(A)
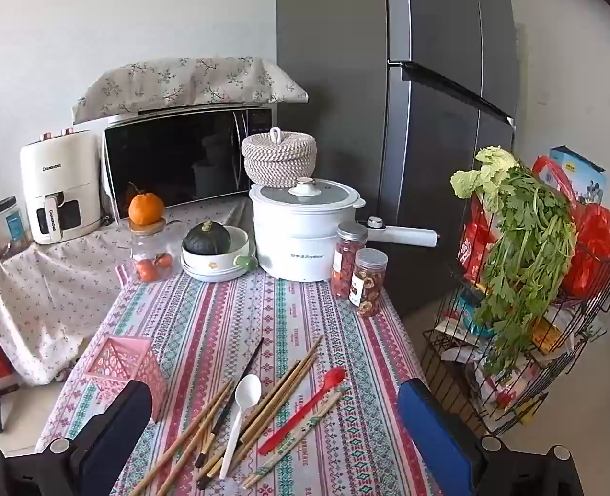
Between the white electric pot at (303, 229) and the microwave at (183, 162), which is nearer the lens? white electric pot
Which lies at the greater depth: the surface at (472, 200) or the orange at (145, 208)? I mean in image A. orange at (145, 208)
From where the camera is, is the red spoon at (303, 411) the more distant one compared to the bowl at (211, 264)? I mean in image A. nope
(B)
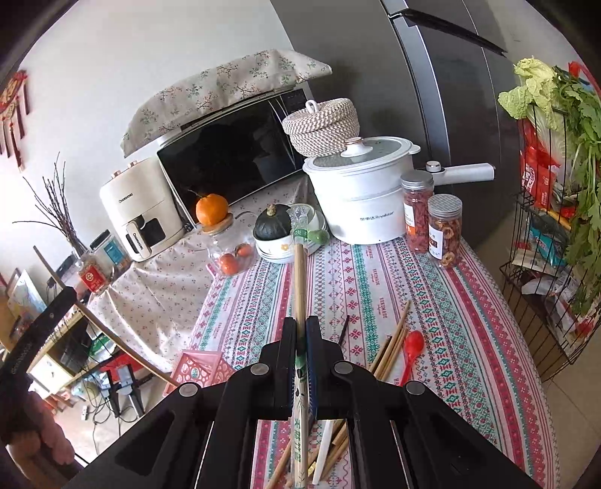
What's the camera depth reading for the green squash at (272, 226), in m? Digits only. 0.475
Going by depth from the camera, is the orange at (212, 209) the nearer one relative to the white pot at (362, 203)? nope
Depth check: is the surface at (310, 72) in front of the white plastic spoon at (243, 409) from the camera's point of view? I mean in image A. nope
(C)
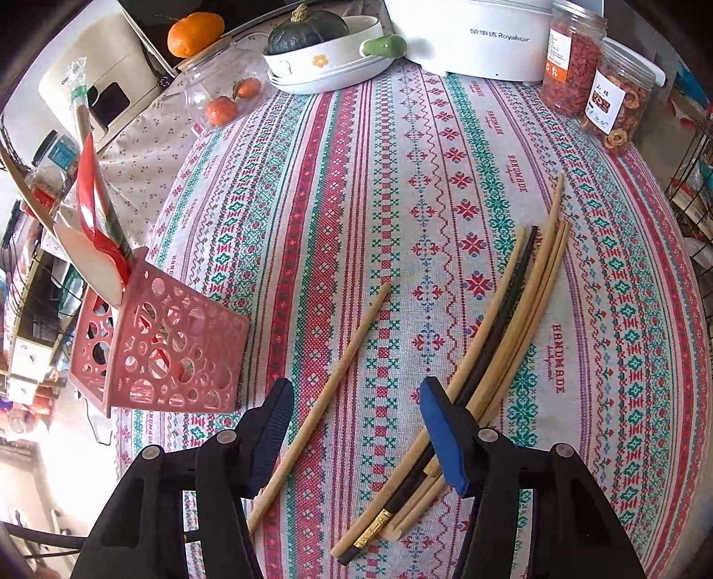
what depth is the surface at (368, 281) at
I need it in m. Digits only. 0.169
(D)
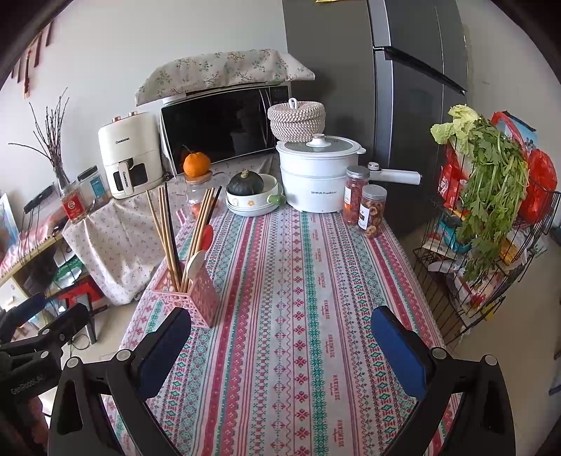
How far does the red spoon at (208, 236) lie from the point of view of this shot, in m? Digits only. 0.306
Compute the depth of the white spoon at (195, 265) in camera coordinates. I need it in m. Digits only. 0.297
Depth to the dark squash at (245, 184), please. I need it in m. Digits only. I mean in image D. 0.560
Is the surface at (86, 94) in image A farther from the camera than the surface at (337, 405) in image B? yep
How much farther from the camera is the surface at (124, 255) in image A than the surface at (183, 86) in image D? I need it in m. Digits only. 0.256
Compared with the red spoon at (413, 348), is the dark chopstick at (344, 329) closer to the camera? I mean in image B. nope
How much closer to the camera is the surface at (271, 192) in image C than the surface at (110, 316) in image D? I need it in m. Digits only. 0.482
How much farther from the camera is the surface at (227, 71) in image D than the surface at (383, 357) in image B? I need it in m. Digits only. 0.213
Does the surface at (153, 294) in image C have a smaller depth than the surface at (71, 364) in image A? yep
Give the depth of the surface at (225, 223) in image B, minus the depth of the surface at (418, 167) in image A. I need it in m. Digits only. -0.200
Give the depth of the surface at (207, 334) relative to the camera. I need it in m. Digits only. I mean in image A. 0.474
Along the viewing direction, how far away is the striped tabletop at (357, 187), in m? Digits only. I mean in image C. 0.192
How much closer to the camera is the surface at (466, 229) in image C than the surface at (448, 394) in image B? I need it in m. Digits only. 0.039
